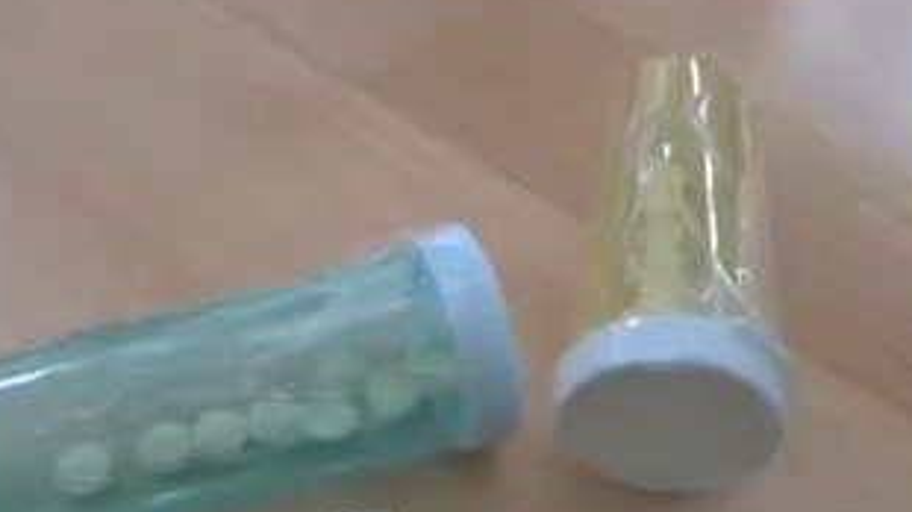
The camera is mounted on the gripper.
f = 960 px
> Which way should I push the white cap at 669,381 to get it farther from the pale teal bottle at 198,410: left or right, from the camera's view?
Right
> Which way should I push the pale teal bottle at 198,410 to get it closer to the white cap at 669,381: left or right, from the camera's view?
Right
